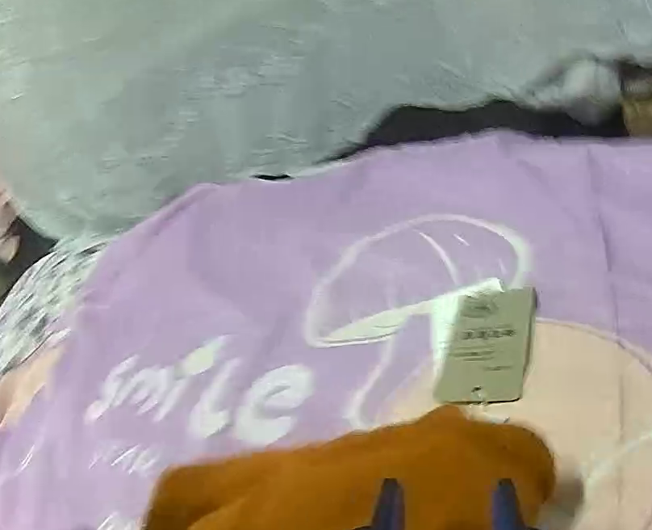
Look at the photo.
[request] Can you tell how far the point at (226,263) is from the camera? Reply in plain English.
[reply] The z-distance from the camera to the point at (226,263) is 0.483 m.
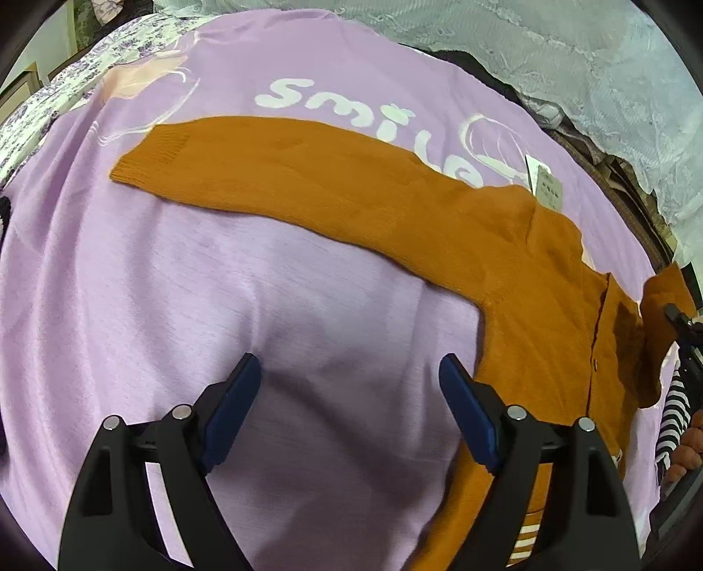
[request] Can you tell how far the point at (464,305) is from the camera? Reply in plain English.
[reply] The z-distance from the camera to the point at (464,305) is 0.168 m.
